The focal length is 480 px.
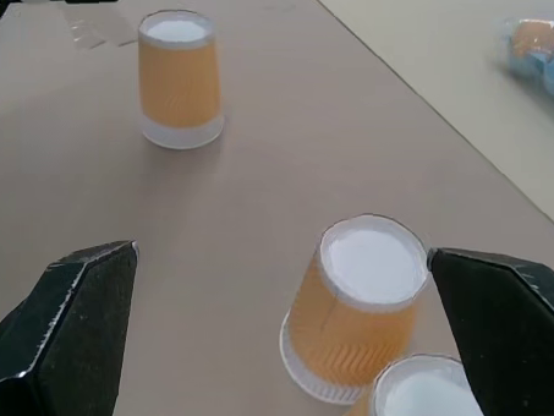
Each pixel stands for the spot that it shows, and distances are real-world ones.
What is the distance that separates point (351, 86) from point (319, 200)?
0.545 feet

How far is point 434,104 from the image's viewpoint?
0.466 meters

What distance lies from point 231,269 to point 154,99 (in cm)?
14.2

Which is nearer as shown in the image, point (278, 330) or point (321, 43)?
point (278, 330)

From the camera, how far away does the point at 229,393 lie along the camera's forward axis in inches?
9.75

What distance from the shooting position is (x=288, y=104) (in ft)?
1.441

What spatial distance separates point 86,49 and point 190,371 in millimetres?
343

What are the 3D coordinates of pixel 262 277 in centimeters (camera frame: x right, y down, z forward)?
(-0.9, 4.3, 30.3)

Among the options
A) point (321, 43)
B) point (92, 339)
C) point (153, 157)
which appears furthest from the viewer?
point (321, 43)

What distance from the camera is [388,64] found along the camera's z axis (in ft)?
1.682

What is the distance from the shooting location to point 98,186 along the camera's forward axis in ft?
1.112

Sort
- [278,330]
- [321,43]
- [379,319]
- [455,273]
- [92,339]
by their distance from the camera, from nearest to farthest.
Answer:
[92,339]
[455,273]
[379,319]
[278,330]
[321,43]

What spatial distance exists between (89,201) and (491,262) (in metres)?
0.296

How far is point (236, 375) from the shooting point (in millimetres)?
255

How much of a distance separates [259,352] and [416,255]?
0.336 feet

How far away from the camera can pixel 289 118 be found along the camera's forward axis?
1.395ft

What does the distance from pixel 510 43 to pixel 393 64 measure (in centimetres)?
11.5

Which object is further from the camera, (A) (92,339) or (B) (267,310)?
(B) (267,310)

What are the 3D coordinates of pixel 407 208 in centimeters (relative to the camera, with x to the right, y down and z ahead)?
(9.6, 0.1, 36.1)

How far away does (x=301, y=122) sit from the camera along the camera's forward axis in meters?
0.422

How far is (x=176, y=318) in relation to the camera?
0.274 m

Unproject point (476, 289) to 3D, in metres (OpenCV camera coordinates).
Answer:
(0.035, 0.014, 0.086)

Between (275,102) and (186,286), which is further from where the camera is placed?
(275,102)
